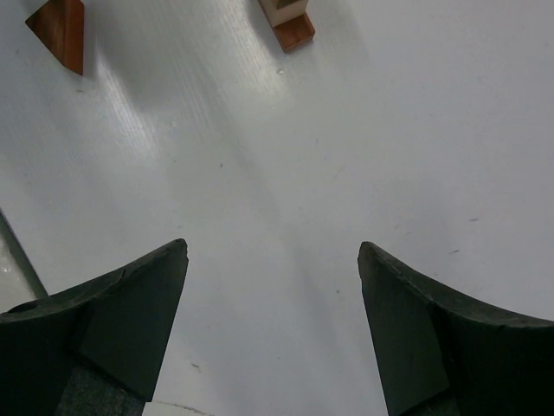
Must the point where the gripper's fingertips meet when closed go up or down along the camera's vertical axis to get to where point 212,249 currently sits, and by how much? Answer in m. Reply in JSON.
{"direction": "down", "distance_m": 0.022}

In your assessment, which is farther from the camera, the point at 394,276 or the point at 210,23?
the point at 210,23

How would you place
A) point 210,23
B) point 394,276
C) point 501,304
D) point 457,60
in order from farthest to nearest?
point 501,304 → point 457,60 → point 210,23 → point 394,276

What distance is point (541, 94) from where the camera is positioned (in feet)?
1.06

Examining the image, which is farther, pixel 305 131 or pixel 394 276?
pixel 305 131

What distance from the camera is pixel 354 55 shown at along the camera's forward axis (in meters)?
0.31

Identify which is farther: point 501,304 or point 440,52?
point 501,304

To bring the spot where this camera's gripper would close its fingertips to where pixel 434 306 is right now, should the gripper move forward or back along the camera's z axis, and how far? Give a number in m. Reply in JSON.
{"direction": "back", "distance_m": 0.071}

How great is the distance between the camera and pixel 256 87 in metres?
0.30

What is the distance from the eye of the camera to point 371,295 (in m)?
0.13

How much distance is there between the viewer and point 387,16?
0.31 metres

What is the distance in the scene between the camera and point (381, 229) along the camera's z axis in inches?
12.91

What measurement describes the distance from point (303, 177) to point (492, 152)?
186 millimetres

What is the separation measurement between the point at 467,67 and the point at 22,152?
412mm

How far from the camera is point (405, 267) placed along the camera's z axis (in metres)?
0.11

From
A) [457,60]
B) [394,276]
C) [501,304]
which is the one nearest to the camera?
[394,276]

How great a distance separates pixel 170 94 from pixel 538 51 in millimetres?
347

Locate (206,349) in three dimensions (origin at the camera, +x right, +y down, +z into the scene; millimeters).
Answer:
(-75, 139, 329)

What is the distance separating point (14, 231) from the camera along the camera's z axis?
30.3cm

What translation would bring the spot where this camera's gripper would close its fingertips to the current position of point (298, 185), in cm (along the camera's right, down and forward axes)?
(1.8, -3.8, 16.8)

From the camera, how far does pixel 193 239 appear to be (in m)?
0.32

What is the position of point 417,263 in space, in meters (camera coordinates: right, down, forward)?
(0.132, 0.057, 0.335)

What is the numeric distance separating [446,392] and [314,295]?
0.27 meters

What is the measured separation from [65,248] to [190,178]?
131mm

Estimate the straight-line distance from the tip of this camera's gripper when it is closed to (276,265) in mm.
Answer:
179

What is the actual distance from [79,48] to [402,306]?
0.32 m

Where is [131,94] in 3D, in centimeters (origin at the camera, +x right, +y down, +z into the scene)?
(-13.5, -9.8, 29.7)
